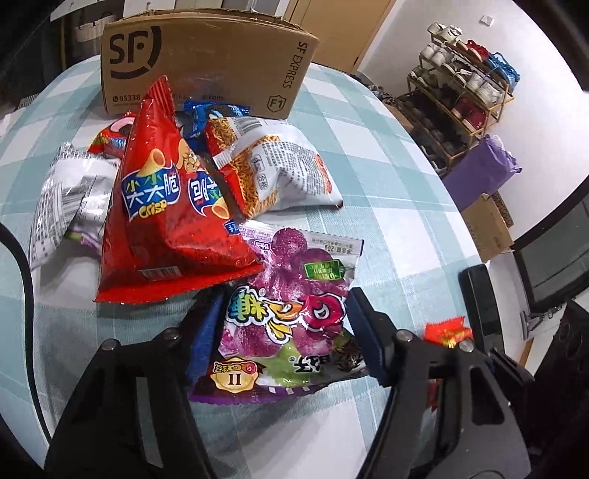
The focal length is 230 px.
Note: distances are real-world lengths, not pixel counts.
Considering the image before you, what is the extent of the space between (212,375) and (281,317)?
0.043 m

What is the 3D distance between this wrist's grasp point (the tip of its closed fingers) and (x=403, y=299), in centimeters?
12.1

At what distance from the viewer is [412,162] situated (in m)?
0.328

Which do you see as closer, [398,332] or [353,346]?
[398,332]

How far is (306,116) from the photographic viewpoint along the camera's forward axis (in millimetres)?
284

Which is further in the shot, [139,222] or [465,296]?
[465,296]

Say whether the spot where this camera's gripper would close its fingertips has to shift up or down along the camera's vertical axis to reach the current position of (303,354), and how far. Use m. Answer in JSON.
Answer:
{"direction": "down", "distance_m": 0.021}

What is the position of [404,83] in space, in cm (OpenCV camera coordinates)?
(123.6, -159.6, 182.0)

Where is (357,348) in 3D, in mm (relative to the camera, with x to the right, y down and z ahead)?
(34, 57, 97)

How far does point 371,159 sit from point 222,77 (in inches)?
8.33

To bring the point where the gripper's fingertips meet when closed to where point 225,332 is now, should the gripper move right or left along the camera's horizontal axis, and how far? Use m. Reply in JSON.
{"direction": "left", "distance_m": 0.029}

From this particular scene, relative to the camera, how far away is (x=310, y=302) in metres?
0.108

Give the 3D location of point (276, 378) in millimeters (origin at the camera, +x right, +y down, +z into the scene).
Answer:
(-6, 66, 87)

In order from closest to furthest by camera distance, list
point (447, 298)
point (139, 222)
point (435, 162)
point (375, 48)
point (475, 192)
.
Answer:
1. point (139, 222)
2. point (447, 298)
3. point (475, 192)
4. point (435, 162)
5. point (375, 48)

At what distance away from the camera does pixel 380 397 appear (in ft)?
0.428

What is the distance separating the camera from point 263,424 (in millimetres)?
102

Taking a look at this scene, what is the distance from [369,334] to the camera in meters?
0.079

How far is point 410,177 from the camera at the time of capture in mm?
298

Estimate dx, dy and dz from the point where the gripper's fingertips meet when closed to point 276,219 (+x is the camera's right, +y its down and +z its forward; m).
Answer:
(-0.010, -0.046, 0.050)

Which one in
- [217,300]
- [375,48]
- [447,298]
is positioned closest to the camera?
[217,300]

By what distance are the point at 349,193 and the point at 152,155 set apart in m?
0.193

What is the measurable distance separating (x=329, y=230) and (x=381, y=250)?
5.7 centimetres

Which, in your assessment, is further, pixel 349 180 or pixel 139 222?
pixel 349 180

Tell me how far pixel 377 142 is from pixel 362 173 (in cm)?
10.5

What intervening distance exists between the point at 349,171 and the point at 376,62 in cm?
296.0

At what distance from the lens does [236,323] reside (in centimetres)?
9.6

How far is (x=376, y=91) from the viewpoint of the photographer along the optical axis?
1.785 meters
